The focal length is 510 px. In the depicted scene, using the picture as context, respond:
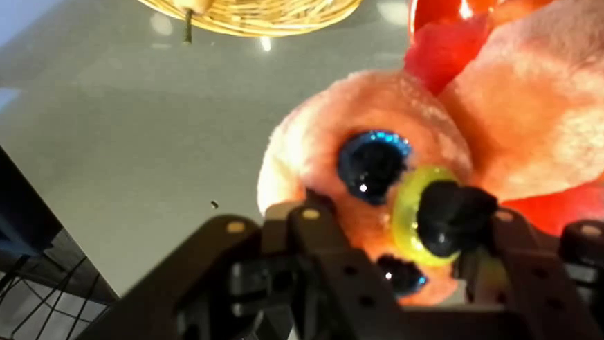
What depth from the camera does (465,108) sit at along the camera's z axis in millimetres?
166

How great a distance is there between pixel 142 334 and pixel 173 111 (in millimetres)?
436

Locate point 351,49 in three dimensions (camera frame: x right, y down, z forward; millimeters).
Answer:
(36, -88, 365)

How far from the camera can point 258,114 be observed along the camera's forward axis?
45.6 cm

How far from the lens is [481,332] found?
0.305 feet

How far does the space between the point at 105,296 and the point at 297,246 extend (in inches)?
165.22

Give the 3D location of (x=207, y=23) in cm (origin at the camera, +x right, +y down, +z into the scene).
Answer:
(-6.1, -9.4, 31.9)

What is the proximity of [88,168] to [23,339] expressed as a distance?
378.8 cm

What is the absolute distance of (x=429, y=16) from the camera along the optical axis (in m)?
0.275

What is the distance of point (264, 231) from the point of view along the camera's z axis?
0.127 m

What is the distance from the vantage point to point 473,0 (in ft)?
0.914

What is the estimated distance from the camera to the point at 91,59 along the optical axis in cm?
49.1

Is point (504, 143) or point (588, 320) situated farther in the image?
point (504, 143)

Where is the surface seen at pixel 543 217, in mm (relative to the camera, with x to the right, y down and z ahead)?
(80, 15, 171)

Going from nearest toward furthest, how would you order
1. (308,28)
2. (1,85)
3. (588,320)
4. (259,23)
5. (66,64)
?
(588,320) < (308,28) < (259,23) < (66,64) < (1,85)

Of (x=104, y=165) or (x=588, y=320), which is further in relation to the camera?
(x=104, y=165)

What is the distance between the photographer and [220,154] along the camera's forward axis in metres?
0.523

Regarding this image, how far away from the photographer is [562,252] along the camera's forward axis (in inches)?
4.90

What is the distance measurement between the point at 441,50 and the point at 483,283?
0.093 metres

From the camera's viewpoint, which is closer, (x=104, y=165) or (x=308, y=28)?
(x=308, y=28)

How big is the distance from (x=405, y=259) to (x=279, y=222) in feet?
0.128

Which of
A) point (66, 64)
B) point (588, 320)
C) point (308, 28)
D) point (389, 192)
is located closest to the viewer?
point (588, 320)

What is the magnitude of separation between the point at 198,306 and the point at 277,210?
0.133ft
